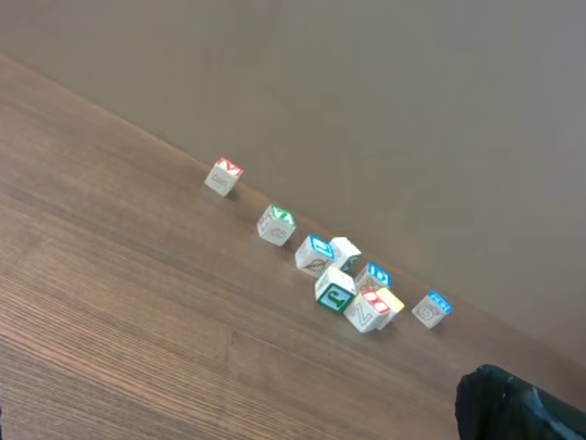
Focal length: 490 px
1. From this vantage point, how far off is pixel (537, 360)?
724 millimetres
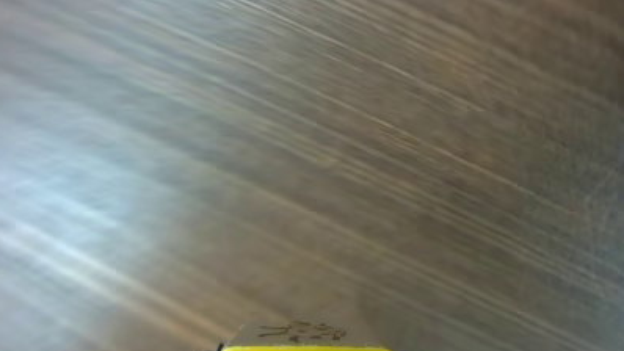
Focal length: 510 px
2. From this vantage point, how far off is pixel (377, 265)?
160 millimetres
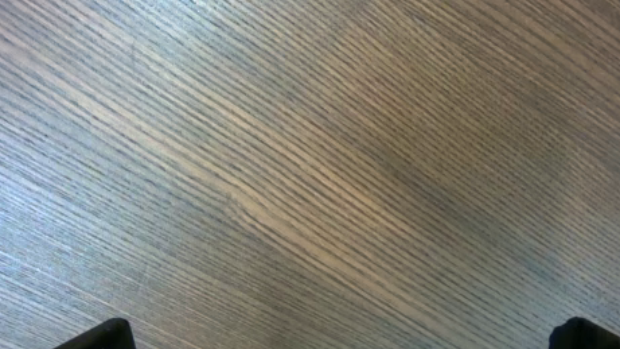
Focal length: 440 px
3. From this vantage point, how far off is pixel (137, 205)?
174 millimetres
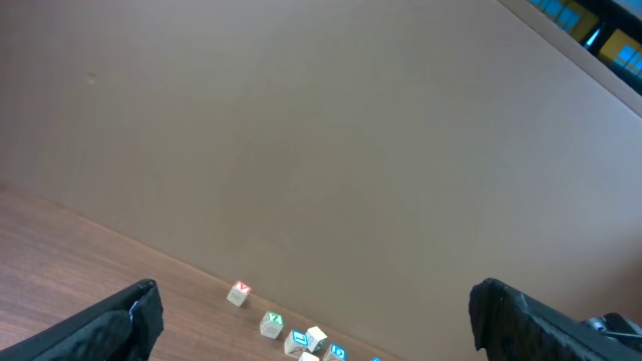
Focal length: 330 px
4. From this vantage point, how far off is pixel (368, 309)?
720 millimetres
